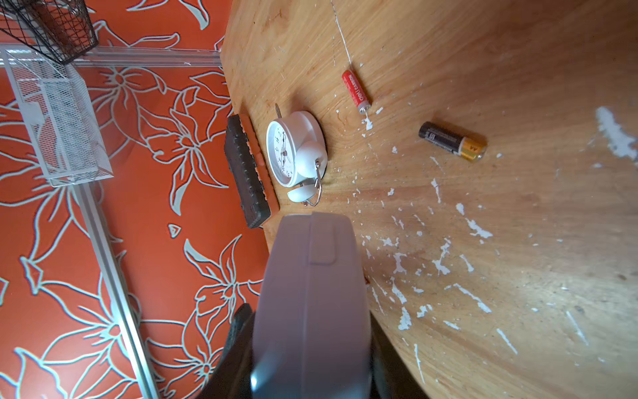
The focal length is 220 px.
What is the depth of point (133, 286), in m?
0.631
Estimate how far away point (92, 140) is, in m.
0.544
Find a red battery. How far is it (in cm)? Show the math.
Location: (349, 76)
Edge pixels: (345, 70), (366, 111)
Size in pixels = sqrt((366 - 345)**2 + (111 - 70)**2) = 46 px
Physical size ~ 5.0 cm
Distance from the camera = focal length * physical size / size in pixels = 220 * 5.0 / 46 = 23.9 cm
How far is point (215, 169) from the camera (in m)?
0.750
